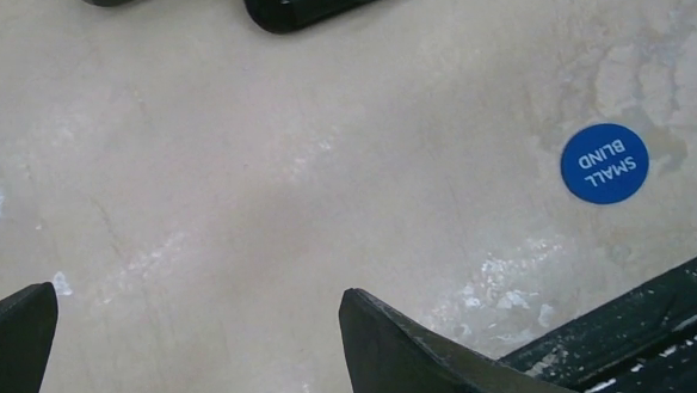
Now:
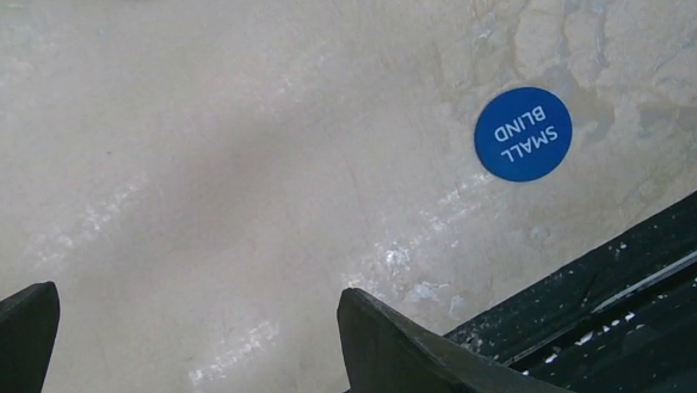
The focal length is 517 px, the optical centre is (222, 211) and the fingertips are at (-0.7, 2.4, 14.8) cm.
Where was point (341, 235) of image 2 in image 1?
[442, 245]
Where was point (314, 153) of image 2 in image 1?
[420, 172]
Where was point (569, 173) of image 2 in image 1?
[647, 199]
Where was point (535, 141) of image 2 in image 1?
[615, 169]
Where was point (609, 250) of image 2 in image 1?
[686, 273]
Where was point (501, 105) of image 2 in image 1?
[584, 138]
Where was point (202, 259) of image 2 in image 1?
[318, 260]
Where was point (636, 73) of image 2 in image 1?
out of view
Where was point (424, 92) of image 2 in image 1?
[516, 125]
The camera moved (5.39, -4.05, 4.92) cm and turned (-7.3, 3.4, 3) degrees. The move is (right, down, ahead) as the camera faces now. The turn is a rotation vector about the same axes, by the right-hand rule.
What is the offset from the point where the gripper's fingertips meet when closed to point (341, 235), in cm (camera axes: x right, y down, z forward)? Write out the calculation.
In image 1: (442, 245)
Lens distortion: small
With the camera's turn undone = (442, 245) rotated by (7.3, -3.4, -3) degrees = (407, 168)
Shift in y = 168 - 235 = -67 px
Pixels from centre = 168 - 211 = -43 px
Depth = (focal length * move down - pixels from centre * move ahead) / shift = (517 * (-4.05) - (-43) * 4.92) / (-67) = (-2093.85 - (-211.56)) / (-67) = -1882.29 / (-67) = 28.1 cm
Right of the camera = (x - centre x) * depth / focal length = (341 - 222) * 28.1 / 517 = 6.5 cm
Down from the camera = (y - centre y) * depth / focal length = (235 - 211) * 28.1 / 517 = 1.3 cm
Offset = (right, down, depth) - fingertips = (6.5, 1.3, 28.1) - (-0.7, 2.4, 14.8) = (7.2, -1.1, 13.3) cm
Would the fingertips close on that exact spot? no
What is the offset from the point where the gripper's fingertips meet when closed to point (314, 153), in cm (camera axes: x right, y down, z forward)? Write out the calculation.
In image 1: (420, 172)
Lens distortion: small
With the camera's turn undone = (420, 172) rotated by (7.3, -3.4, -3) degrees = (385, 97)
Shift in x = 385 - 314 = 71 px
Pixels from centre = 385 - 222 = 163 px
Depth = (focal length * move right - pixels from centre * move ahead) / shift = (517 * 5.39 - 163 * 4.92) / 71 = (2786.63 - 801.96) / 71 = 1984.67 / 71 = 28.0 cm
Right of the camera = (x - centre x) * depth / focal length = (314 - 222) * 28.0 / 517 = 5.0 cm
Down from the camera = (y - centre y) * depth / focal length = (153 - 211) * 28.0 / 517 = -3.1 cm
Offset = (right, down, depth) - fingertips = (5.0, -3.1, 28.0) - (-0.7, 2.4, 14.8) = (5.7, -5.5, 13.2) cm
Would the fingertips close on that exact spot? no
